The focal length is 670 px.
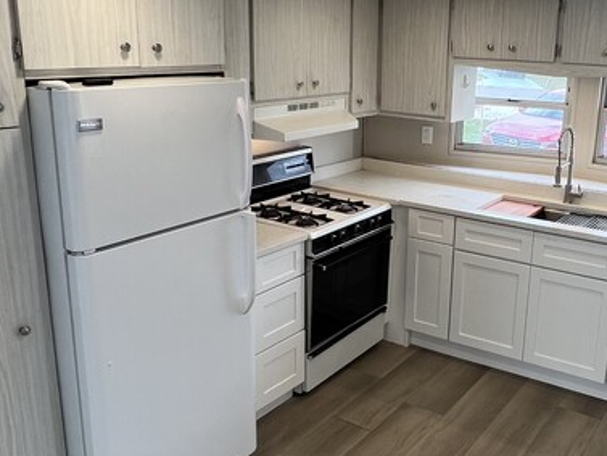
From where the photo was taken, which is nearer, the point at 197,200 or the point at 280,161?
the point at 197,200

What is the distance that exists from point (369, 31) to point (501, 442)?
246 centimetres

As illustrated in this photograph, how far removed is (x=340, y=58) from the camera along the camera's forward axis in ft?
12.5

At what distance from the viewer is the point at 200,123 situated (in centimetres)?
249

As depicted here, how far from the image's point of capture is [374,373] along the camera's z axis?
3.82 metres

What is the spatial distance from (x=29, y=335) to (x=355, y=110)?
2324 mm

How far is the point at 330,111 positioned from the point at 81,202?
193 cm

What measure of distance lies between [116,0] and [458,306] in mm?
2379

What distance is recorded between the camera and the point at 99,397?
2382 millimetres

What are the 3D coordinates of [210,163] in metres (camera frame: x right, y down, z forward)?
(-0.33, -0.24, 2.56)

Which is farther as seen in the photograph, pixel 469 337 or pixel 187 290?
pixel 469 337

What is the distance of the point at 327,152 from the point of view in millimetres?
4393

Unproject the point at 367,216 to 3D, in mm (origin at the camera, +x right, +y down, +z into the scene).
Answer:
(360, -63, 3645)

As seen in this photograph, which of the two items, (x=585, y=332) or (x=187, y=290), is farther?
(x=585, y=332)

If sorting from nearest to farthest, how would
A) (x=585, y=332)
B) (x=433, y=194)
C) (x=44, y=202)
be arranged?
(x=44, y=202) < (x=585, y=332) < (x=433, y=194)

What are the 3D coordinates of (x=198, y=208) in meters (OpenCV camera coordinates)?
(-0.37, -0.07, 2.56)

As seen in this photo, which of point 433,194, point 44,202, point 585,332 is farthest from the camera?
point 433,194

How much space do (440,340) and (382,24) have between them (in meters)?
1.97

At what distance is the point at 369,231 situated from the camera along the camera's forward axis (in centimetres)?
370

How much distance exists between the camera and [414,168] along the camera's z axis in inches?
173

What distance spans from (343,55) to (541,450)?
236 centimetres

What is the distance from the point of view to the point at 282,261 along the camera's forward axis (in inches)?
127

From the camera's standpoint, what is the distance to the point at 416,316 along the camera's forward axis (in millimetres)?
3987
